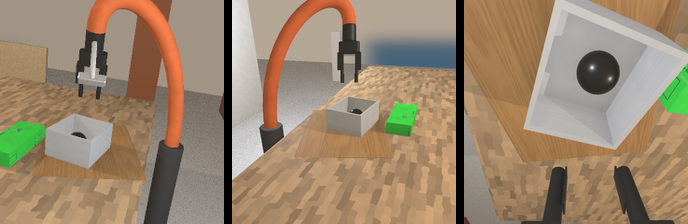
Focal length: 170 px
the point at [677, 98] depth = 27 centimeters
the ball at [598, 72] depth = 22 centimeters
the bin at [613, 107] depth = 32 centimeters
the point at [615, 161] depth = 46 centimeters
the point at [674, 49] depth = 18 centimeters
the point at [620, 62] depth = 27 centimeters
